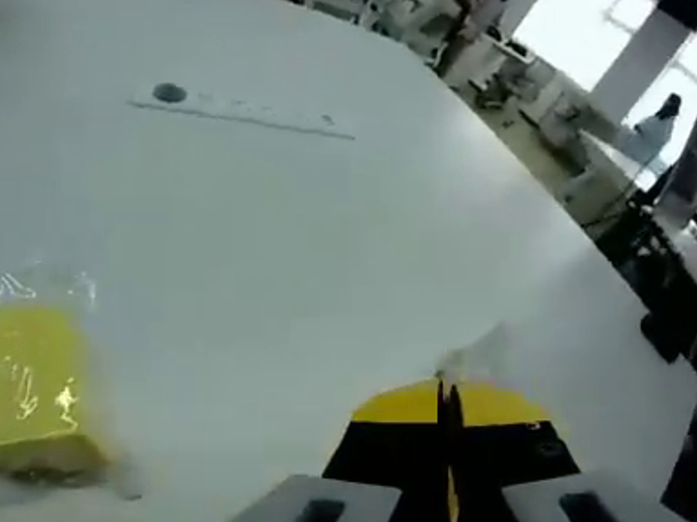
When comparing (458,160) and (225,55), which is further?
(458,160)

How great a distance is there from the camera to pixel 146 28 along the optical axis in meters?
0.434

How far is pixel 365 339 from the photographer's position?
0.287 metres

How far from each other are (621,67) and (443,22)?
2.931 m

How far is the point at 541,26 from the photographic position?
4.229 m

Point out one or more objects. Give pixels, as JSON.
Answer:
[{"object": "square sample", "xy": [11, 381]}]

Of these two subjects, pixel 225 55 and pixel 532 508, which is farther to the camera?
pixel 225 55

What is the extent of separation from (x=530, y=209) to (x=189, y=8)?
0.716 m

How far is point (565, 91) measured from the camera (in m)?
4.012

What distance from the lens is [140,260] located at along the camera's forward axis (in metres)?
0.244

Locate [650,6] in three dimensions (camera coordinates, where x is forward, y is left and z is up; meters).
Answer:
(2.934, -3.707, 3.228)

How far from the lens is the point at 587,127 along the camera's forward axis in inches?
152.42

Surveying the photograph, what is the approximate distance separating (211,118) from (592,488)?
0.425 meters

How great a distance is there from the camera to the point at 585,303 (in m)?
0.460

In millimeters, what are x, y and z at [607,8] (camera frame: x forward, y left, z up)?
(3420, -3300, 3363)

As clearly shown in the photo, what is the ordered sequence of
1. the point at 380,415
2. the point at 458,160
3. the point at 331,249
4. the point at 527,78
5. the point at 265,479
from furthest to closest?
the point at 527,78, the point at 458,160, the point at 331,249, the point at 265,479, the point at 380,415

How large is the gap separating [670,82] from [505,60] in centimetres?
218.6

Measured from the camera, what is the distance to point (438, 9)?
2373 mm
